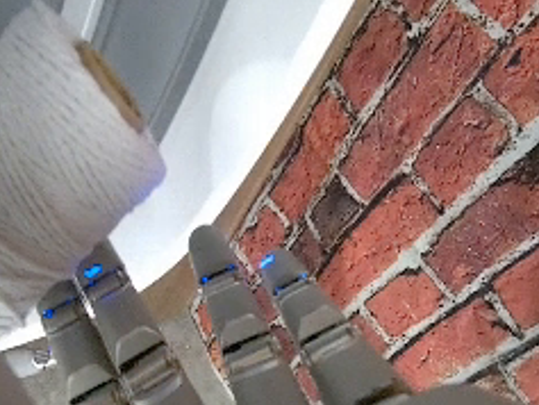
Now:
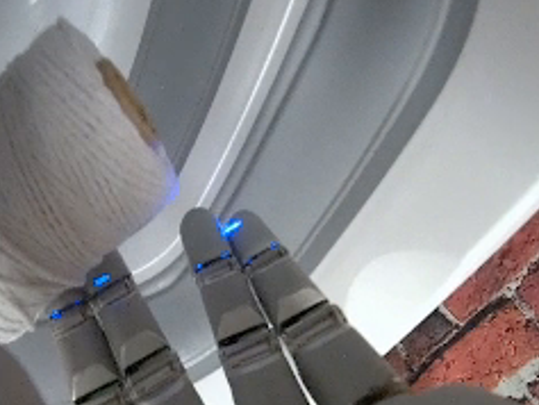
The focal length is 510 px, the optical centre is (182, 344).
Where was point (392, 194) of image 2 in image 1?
[238, 8]
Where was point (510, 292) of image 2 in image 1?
[407, 167]
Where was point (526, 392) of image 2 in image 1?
[420, 262]
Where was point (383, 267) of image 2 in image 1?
[237, 81]
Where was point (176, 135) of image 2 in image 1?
out of view
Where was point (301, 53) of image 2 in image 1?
out of view
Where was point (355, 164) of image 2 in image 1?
out of view
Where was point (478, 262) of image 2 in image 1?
[310, 67]
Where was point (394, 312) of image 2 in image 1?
[249, 127]
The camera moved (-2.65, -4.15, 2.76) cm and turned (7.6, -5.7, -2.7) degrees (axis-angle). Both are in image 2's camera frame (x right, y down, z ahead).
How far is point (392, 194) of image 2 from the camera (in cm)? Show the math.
Same point in image 1: (238, 8)
Lens distortion: small, but non-square pixels can throw off triangulation
Depth by eye: about 17.6 cm
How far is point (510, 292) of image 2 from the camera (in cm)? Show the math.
Same point in image 1: (407, 167)
Lens distortion: small, but non-square pixels can throw off triangulation
Depth by eye: about 51.3 cm
